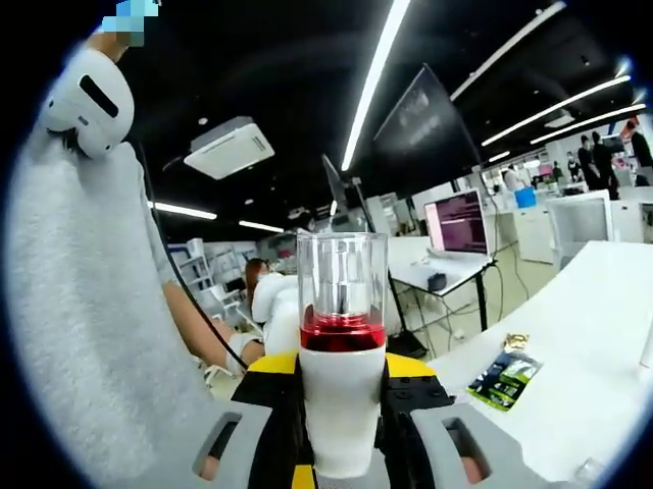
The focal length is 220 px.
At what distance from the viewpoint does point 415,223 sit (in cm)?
490.4

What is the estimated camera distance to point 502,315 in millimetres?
1500

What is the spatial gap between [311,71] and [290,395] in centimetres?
253.4

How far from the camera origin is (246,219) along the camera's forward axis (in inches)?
202.08

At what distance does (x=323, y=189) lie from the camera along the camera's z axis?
5.039 meters

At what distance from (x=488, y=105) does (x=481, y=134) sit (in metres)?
1.336

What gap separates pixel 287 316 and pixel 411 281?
654 millimetres

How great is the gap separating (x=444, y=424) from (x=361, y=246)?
0.232 feet

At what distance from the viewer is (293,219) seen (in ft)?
17.106

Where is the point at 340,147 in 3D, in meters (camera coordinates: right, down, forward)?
(0.004, -1.951, 3.542)

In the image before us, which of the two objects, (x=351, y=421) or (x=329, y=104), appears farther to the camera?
(x=329, y=104)

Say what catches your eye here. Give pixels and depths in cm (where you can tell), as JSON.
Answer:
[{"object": "lit monitor", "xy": [456, 223], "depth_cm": 71.6}, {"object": "table", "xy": [602, 336]}, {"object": "green sachet", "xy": [505, 379], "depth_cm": 27.2}]

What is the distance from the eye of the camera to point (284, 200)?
514.2cm

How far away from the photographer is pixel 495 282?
2.141 metres

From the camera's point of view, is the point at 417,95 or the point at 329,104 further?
the point at 329,104

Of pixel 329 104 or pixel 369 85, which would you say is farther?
pixel 329 104

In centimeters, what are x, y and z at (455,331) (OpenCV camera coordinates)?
(102.0, 67.3, 163.3)

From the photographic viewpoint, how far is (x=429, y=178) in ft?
2.294
